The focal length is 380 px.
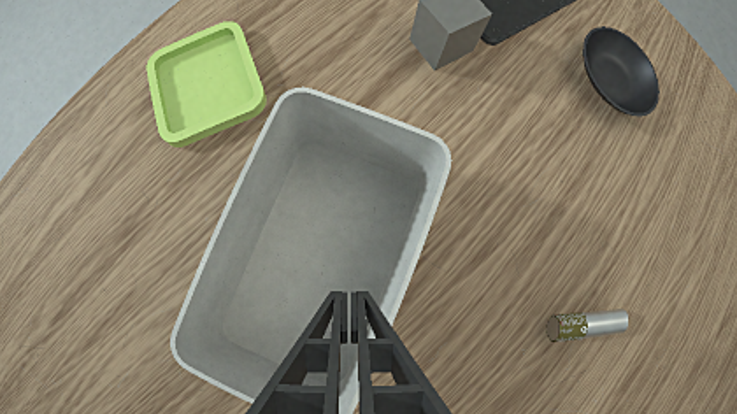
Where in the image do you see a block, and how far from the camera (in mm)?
[448, 25], 251 mm

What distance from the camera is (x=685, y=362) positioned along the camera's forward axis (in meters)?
0.268

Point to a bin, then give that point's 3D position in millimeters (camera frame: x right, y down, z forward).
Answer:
[309,239], at (-41, 23, 269)

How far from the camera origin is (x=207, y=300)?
8.07 inches

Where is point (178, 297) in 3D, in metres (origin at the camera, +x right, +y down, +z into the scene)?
(-0.141, 0.070, 0.257)

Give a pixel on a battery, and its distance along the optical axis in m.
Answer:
[586, 325], 0.250 m

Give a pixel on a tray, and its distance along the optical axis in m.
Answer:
(204, 85), 0.286 m

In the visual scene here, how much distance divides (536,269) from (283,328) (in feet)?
0.635

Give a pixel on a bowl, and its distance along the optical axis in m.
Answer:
(620,71), 0.314 m

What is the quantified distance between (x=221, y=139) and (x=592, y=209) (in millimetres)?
311

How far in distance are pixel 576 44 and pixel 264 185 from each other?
0.323 metres

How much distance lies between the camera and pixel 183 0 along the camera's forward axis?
30.5 centimetres

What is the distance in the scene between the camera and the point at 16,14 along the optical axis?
4.195 ft

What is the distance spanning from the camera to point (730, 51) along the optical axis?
4.938ft

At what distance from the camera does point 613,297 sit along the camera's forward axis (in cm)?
27.6

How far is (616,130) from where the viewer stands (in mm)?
305

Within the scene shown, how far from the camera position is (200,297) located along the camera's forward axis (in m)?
0.191

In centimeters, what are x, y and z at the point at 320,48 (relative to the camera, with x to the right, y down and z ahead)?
(-4.0, -13.3, 30.1)
